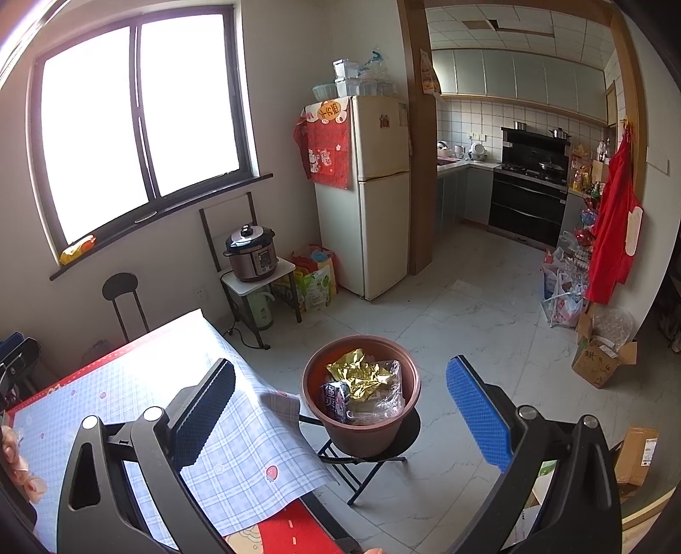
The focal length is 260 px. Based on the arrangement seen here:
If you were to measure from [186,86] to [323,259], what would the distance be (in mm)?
1578

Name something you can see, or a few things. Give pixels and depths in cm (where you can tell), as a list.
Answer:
- rice cooker [251, 258]: 134.3 cm
- fridge [375, 192]: 149.8 cm
- small black folding stool [406, 434]: 65.3 cm
- brown round bin [362, 431]: 44.0 cm
- red mat [281, 533]
- dark snack packet [336, 396]: 52.8 cm

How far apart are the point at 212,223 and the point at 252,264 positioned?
0.44 meters

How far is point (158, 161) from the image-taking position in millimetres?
1178

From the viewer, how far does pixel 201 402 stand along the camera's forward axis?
0.08 m

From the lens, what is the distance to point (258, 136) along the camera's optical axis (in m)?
1.46

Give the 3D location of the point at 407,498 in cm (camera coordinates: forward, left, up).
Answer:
(77.1, -27.5, -87.1)

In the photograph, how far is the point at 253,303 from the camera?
158.6 cm

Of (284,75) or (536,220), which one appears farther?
(536,220)

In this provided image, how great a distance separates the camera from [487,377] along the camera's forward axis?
122.1cm

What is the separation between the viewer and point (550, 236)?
2199mm

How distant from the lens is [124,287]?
40.08 inches

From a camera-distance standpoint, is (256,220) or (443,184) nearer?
(256,220)

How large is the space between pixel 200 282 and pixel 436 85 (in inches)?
82.69

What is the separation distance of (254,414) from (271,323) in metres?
1.39

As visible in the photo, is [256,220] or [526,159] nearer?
[256,220]

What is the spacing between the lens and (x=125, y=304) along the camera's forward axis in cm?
117.6

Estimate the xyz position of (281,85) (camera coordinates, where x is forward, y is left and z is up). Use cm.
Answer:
(138.2, 39.1, 134.9)
